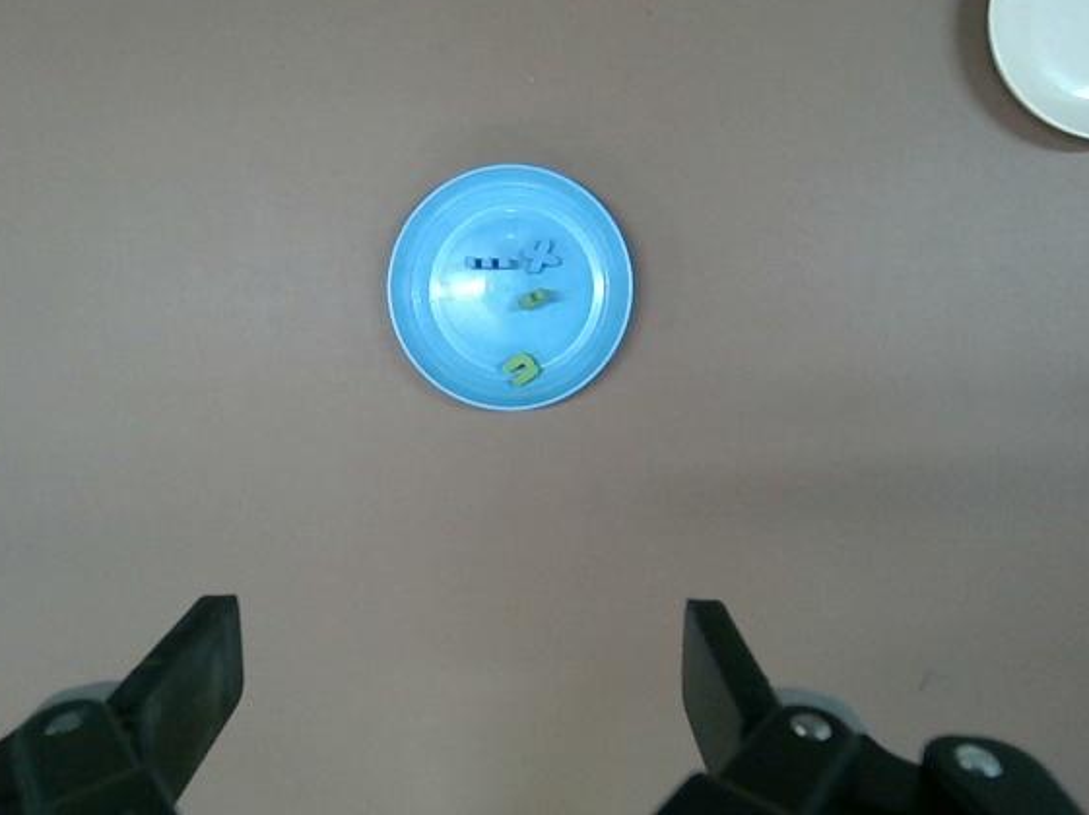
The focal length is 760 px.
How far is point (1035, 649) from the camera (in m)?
0.620
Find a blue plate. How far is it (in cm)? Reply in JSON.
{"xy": [509, 282], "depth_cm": 63.0}
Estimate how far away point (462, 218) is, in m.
0.628
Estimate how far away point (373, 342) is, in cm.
64.8
